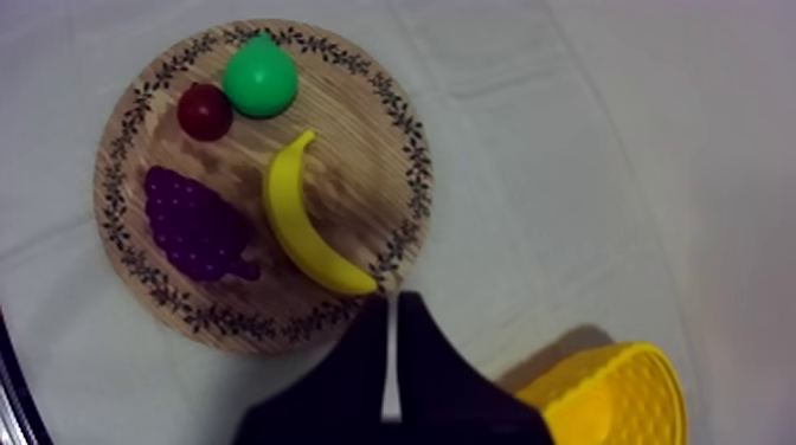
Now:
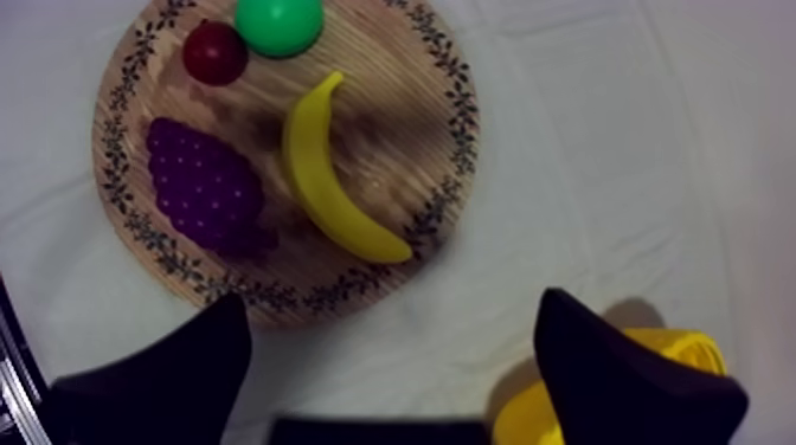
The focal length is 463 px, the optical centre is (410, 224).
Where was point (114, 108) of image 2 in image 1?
[114, 156]
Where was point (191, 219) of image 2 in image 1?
[184, 253]
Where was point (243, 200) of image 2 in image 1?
[229, 239]
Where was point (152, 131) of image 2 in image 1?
[148, 179]
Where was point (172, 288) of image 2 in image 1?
[163, 318]
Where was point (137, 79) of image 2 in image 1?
[136, 133]
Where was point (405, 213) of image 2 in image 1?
[370, 253]
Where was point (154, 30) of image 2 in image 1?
[151, 89]
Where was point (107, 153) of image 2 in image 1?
[107, 196]
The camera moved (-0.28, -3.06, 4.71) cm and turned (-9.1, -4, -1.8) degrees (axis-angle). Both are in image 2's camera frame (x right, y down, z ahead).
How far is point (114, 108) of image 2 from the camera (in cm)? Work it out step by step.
Match in image 1: (114, 156)
Lens distortion: too large to triangulate
Estimated depth ≈ 29.0 cm
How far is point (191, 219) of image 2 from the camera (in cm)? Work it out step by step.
Match in image 1: (184, 253)
Lens distortion: too large to triangulate
Estimated depth ≈ 27.2 cm
